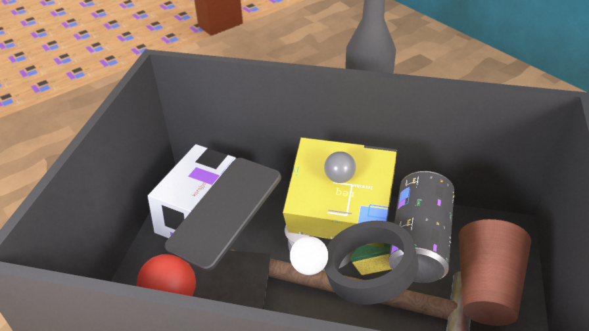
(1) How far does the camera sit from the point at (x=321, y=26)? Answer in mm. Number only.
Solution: 1297
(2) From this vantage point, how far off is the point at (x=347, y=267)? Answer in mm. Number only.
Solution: 784
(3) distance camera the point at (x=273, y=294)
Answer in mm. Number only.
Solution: 754
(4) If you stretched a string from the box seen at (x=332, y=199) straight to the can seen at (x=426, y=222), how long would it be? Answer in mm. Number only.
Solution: 123
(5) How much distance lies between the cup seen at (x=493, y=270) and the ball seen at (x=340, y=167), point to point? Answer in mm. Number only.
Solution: 213
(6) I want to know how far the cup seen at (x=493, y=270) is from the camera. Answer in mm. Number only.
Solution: 651
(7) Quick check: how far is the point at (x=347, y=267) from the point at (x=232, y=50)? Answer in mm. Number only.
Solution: 629
